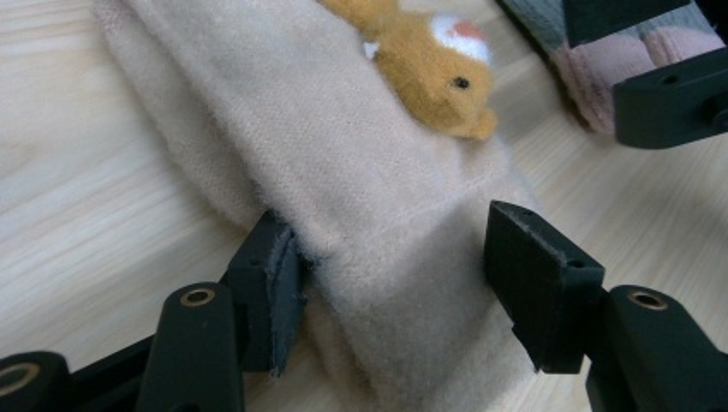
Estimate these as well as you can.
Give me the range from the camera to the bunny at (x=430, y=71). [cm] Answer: 8.7
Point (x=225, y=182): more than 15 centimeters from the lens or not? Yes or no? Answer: No
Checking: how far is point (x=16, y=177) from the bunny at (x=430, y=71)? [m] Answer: 0.108
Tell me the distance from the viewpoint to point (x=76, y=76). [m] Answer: 0.108
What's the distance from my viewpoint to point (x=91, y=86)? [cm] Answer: 10.9
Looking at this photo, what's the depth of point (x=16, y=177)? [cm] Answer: 9.5
